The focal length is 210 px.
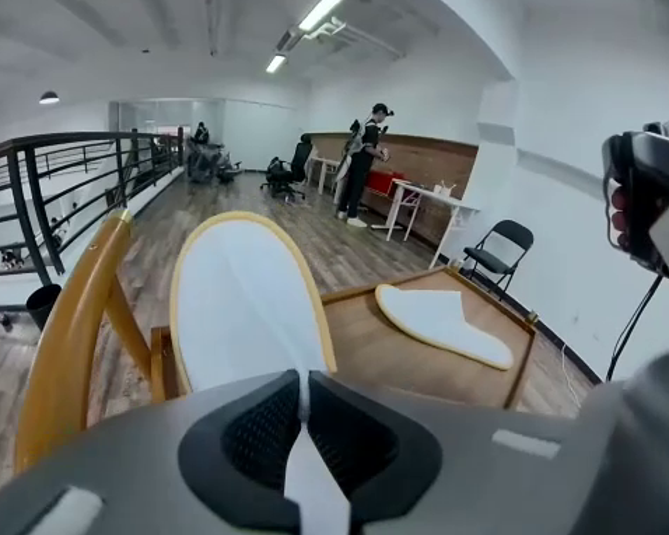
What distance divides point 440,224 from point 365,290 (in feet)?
9.099

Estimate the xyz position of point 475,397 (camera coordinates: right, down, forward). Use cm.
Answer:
(19.1, 16.8, 23.3)

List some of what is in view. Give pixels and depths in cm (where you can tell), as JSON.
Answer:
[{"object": "folding chair", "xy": [494, 251], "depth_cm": 202.5}, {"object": "thin white slipper", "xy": [235, 296]}]

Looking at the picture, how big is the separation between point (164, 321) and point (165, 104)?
6543 mm

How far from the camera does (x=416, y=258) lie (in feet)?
7.979

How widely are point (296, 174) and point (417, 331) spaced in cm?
376.1

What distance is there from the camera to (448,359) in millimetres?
282

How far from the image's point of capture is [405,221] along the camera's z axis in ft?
10.441

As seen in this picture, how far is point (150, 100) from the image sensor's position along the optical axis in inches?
135.92

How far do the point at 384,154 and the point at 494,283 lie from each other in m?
1.982

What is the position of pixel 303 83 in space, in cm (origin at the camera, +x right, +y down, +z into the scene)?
(-65.3, -485.0, 445.3)

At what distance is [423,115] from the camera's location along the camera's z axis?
8.268ft

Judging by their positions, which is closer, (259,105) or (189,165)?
(189,165)

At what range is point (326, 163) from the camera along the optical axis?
13.704 ft

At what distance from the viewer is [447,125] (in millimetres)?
2281

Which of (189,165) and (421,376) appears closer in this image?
(421,376)

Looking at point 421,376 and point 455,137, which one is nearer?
point 421,376

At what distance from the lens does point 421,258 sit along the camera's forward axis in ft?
8.112
